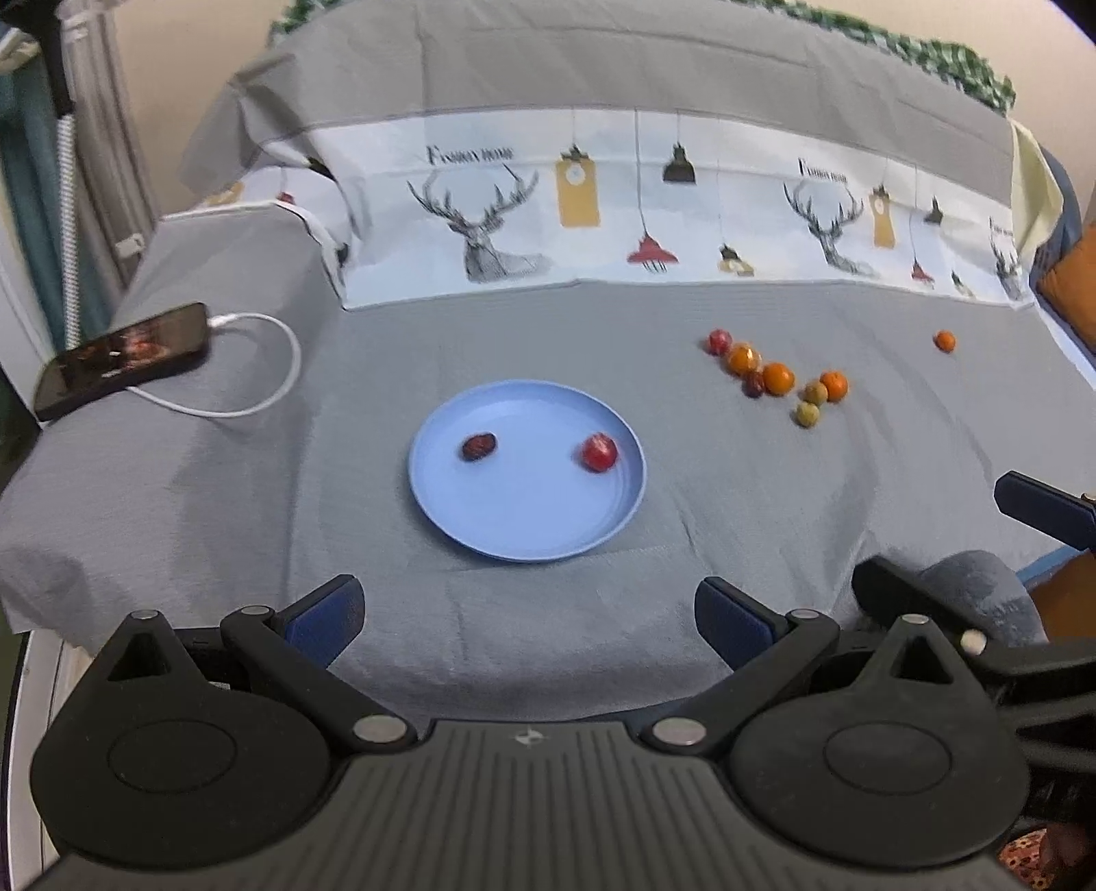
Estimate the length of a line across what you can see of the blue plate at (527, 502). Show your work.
True size ≈ 19.9 cm
Opposite edges: (409, 470), (645, 470)
Size in the image = 645 - 409 = 236 px
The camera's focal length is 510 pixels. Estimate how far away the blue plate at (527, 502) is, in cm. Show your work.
Distance from the camera = focal length × true size / size in the image = 510 × 19.9 / 236 = 43.0 cm
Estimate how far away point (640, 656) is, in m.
0.339
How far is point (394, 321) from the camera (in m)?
0.603
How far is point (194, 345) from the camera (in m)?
0.302
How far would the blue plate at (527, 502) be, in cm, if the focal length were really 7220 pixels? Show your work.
Distance from the camera = focal length × true size / size in the image = 7220 × 19.9 / 236 = 608.8 cm
